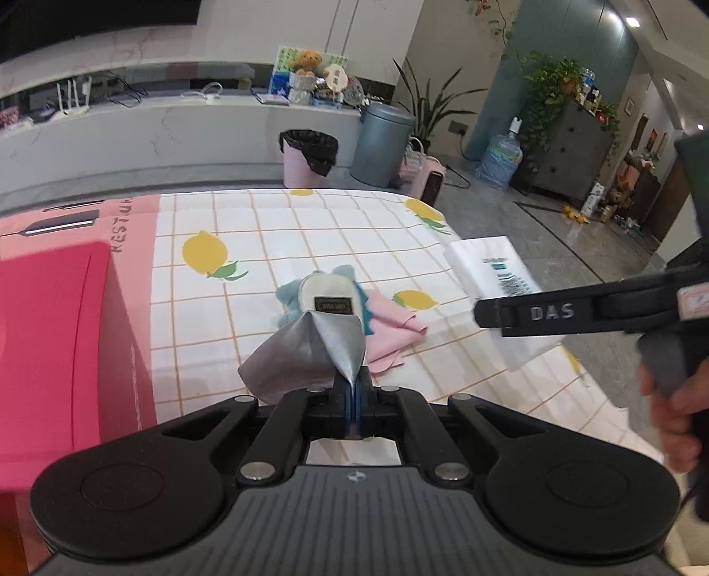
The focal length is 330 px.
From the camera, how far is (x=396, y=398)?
0.329ft

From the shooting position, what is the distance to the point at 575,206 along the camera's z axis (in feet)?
9.067

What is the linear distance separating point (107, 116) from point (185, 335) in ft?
4.658

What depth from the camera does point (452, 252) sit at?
221 mm

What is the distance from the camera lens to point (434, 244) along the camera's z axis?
0.417 meters

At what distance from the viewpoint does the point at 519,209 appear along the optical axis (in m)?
2.015

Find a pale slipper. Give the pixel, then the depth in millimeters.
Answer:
(330, 293), 238 millimeters

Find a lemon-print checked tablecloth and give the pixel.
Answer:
(266,231)

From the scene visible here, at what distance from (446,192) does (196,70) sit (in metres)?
1.528

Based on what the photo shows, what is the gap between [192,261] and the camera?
0.952 ft

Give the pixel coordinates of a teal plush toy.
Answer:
(293, 292)

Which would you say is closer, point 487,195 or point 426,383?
point 426,383

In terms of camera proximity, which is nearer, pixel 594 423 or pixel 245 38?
pixel 594 423

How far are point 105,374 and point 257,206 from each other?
323mm

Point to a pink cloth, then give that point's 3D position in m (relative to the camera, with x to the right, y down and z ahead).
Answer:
[392, 328], at (0.033, 0.029, 0.284)

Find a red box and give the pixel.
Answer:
(58,332)

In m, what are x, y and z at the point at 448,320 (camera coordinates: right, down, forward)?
(0.092, 0.025, 0.316)

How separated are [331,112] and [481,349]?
58.24 inches

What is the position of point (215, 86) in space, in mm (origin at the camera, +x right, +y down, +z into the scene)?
(-700, -1046, 1300)

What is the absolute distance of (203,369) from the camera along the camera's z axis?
217mm

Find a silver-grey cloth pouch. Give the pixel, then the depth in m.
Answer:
(306,355), 0.138 m

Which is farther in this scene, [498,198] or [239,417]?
[498,198]

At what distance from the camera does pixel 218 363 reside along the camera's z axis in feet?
0.734
